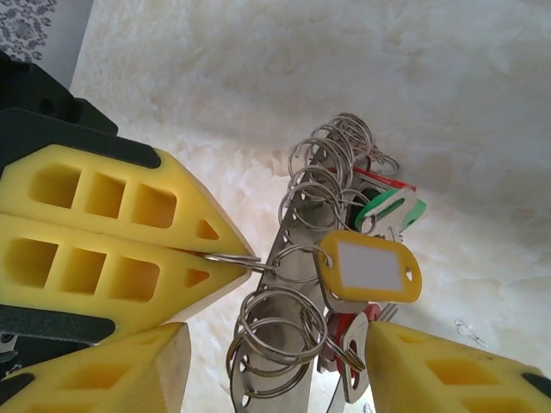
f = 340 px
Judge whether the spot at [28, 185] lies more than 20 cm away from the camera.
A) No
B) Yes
A
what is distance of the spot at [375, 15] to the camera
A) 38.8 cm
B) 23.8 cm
B
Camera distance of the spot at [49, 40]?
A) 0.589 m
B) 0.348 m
A
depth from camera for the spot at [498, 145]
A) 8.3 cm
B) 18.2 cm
B
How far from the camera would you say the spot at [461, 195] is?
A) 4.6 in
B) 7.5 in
B
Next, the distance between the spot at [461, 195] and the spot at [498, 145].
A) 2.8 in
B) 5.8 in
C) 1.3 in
C
